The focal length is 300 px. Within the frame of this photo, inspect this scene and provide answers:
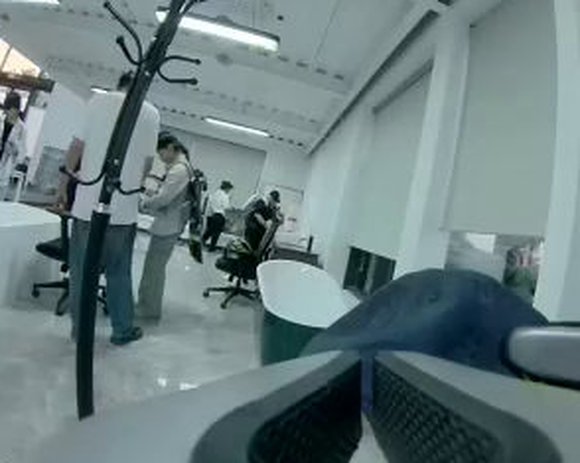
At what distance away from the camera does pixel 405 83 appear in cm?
261.3

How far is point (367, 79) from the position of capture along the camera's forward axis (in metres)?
2.869

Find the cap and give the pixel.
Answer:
(425, 304)

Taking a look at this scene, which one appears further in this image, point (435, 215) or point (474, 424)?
point (435, 215)

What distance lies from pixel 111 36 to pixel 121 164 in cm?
382.6

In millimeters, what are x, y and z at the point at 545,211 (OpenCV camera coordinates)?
(933, -56, 842)

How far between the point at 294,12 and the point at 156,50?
231.5 cm

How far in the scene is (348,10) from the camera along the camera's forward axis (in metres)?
2.162

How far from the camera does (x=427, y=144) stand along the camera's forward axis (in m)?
1.609

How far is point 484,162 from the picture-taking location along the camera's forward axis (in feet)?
4.063

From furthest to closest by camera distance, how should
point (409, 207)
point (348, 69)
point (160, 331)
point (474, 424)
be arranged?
point (348, 69)
point (160, 331)
point (409, 207)
point (474, 424)

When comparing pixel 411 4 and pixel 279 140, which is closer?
pixel 411 4

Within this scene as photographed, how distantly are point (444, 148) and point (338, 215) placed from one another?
76.47 inches

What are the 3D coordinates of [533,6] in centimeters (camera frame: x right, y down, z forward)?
(116.7, -114.1, 91.6)

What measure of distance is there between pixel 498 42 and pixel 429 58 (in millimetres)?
1058

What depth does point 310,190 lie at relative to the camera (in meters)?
4.545

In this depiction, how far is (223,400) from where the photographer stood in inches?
3.17

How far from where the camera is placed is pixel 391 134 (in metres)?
2.775
